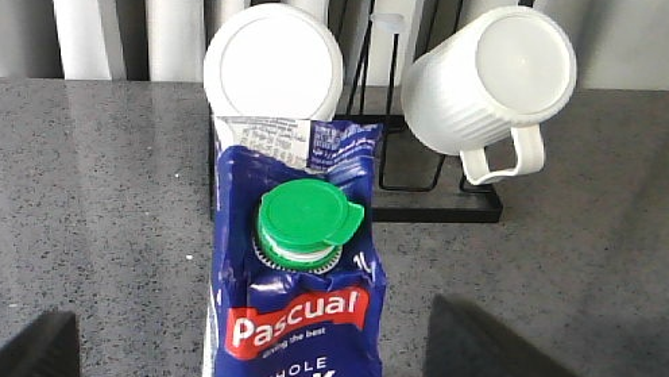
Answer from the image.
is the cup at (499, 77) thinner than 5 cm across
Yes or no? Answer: No
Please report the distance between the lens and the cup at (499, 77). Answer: It's roughly 40.5 cm from the lens.
